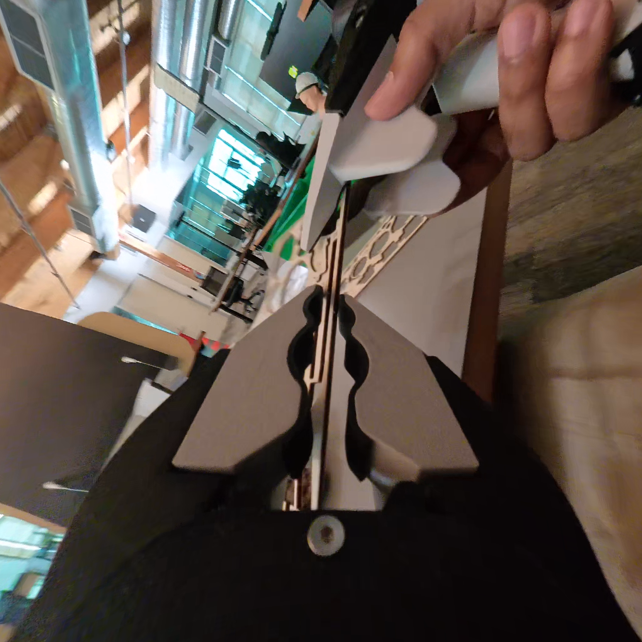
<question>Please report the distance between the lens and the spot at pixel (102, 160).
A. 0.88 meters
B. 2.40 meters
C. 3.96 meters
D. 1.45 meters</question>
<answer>C</answer>
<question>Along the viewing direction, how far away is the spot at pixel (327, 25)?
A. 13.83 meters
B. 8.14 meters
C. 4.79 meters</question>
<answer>C</answer>
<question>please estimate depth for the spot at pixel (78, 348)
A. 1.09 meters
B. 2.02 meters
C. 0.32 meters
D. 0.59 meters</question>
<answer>D</answer>
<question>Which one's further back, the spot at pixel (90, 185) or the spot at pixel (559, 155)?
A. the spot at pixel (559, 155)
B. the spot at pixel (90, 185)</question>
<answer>B</answer>
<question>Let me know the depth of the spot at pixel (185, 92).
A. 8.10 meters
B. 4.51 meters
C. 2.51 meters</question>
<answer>C</answer>
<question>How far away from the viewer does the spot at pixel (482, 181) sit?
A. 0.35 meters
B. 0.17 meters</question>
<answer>B</answer>
